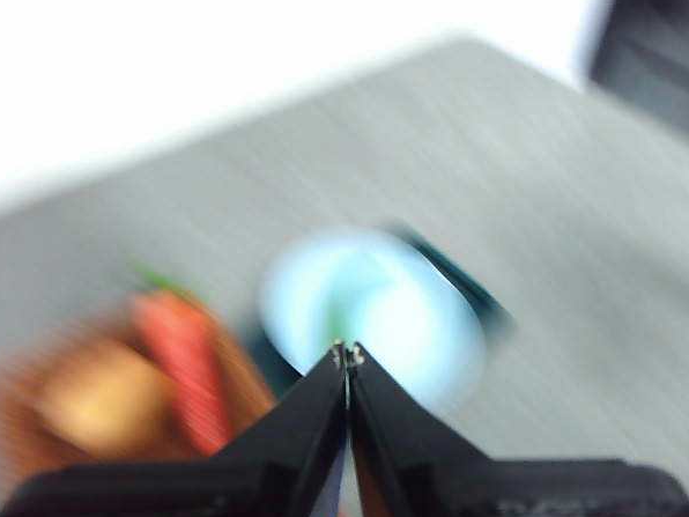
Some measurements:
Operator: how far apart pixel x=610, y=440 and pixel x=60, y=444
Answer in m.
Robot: approx 0.494 meters
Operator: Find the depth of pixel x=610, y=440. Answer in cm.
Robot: Approximately 49.7 centimeters.
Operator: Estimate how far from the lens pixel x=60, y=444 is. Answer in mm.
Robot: 451 millimeters from the camera.
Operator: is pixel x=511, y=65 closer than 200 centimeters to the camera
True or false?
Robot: true
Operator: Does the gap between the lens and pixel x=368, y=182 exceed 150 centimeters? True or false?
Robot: false
